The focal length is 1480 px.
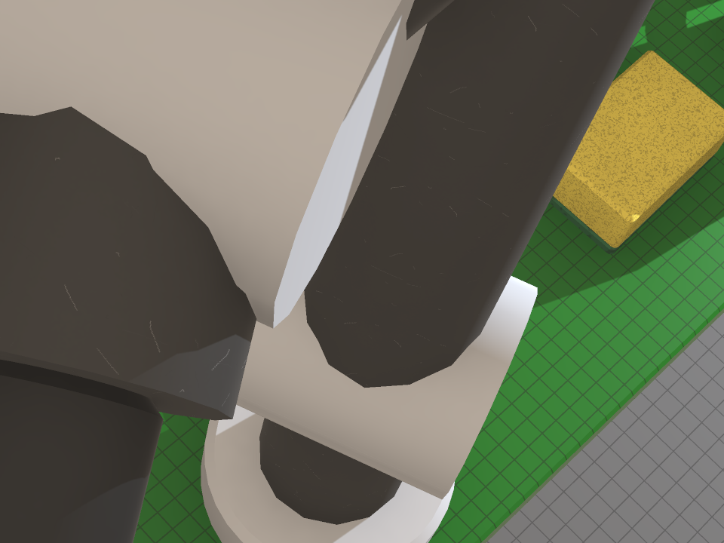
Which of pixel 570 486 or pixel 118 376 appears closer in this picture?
pixel 118 376

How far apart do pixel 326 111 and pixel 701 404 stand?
1.22 meters

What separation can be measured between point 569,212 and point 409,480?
26.5 cm

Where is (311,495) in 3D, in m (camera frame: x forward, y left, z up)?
(0.605, 0.021, -0.092)

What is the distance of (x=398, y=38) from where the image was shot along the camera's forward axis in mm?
276

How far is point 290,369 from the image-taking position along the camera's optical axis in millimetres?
509

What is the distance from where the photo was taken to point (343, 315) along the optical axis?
1.561 ft

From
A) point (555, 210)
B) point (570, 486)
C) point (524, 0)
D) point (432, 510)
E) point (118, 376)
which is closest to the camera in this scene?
point (118, 376)

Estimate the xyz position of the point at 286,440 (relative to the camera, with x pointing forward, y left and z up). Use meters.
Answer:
(0.582, 0.030, -0.066)

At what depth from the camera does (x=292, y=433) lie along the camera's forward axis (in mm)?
572

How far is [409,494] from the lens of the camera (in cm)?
64.2

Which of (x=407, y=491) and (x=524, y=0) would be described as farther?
(x=407, y=491)

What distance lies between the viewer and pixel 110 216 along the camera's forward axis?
25.3 centimetres

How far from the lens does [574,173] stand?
0.73 m

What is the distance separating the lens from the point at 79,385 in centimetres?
26.2

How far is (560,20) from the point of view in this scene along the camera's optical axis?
335 mm

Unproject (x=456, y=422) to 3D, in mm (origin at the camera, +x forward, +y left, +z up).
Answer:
(503, -32, -52)

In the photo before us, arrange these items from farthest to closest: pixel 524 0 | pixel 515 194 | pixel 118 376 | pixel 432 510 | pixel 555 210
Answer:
pixel 555 210
pixel 432 510
pixel 515 194
pixel 524 0
pixel 118 376

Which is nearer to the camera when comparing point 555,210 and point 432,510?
point 432,510

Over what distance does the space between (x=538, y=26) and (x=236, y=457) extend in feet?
1.13

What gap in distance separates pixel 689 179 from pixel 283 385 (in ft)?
1.14

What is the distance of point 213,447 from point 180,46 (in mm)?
406
